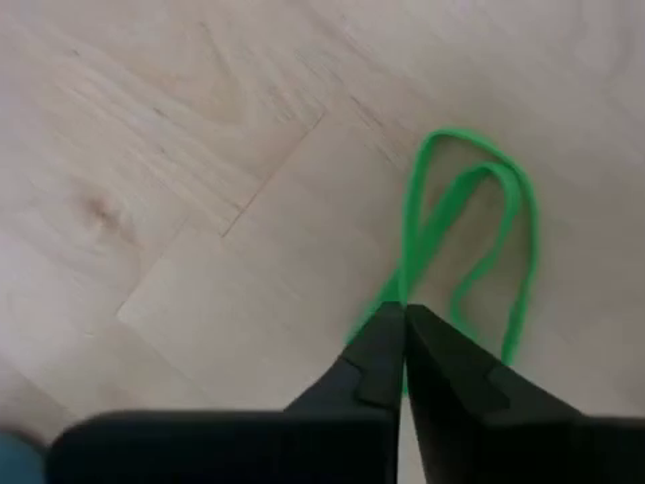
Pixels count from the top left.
Operator: Pixel x=110, y=277 and pixel x=432, y=331: distance, in meters?
Robot: 0.101
Operator: Am I right that pixel x=333, y=55 is closer to the camera than pixel x=234, y=311, or not?
Robot: Yes
Operator: Estimate, in the real 3D scene, the distance from pixel x=446, y=97 to pixel x=234, y=311. Report lengths in meters.
Robot: 0.083
Operator: Give the depth of pixel x=139, y=300 relative to the camera. Report lengths in meters.
Robot: 0.138
Operator: Along the viewing direction, how far away is pixel x=110, y=277, in meters?
Robot: 0.138
Operator: Could you tell me how far apart pixel x=606, y=51 and pixel x=333, y=55 really are, in meters?
Robot: 0.060
Operator: Give me the range from the camera to pixel x=446, y=97. Report lengths in meters.
Robot: 0.099
Operator: Need depth of pixel x=606, y=51 from the camera. Report lengths in meters.
Robot: 0.088
